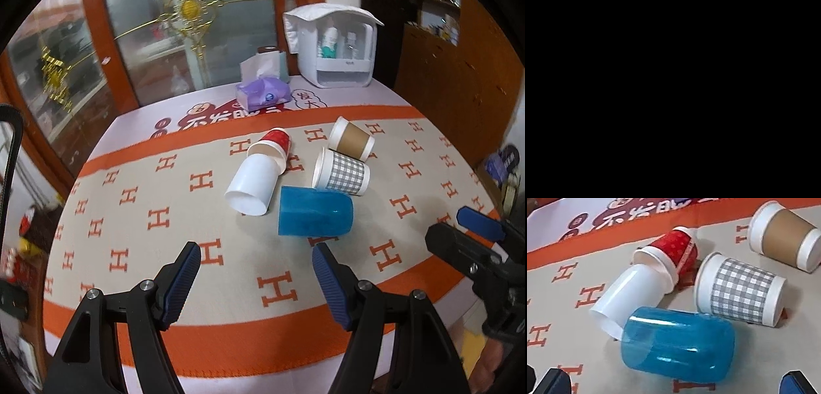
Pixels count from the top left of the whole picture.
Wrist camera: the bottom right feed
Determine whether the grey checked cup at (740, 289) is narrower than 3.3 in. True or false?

true

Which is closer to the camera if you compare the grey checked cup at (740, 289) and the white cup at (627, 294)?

the grey checked cup

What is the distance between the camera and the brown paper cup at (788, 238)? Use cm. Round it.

approximately 34 cm

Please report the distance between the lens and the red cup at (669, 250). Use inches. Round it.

approximately 15 in

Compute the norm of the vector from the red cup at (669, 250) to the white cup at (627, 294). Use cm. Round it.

approximately 8 cm

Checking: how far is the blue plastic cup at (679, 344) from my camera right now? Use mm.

approximately 288 mm

